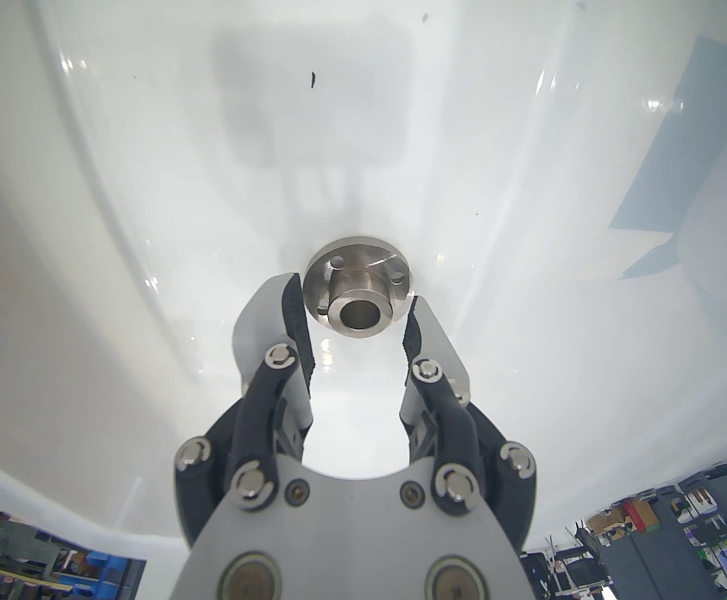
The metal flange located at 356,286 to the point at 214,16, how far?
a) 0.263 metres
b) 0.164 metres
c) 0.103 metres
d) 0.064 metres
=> c
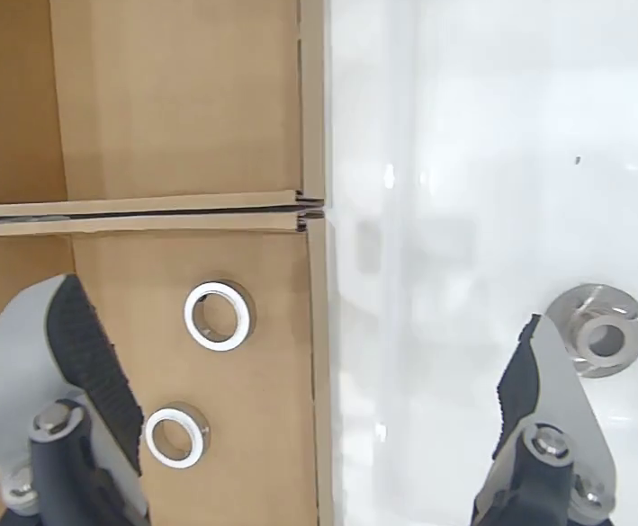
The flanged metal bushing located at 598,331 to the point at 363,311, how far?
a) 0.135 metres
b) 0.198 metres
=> a
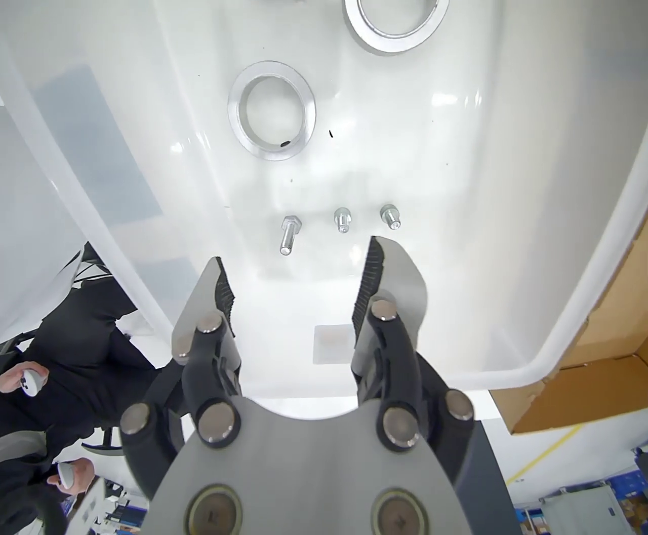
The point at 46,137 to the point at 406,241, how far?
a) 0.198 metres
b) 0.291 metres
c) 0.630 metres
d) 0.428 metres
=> a
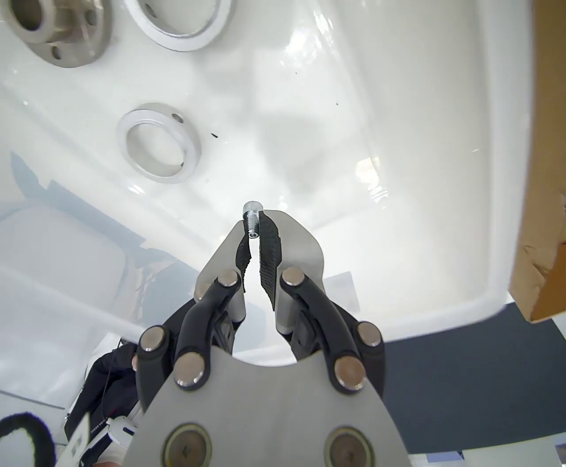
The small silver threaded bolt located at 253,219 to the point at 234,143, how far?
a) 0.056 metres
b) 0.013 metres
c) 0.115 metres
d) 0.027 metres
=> a
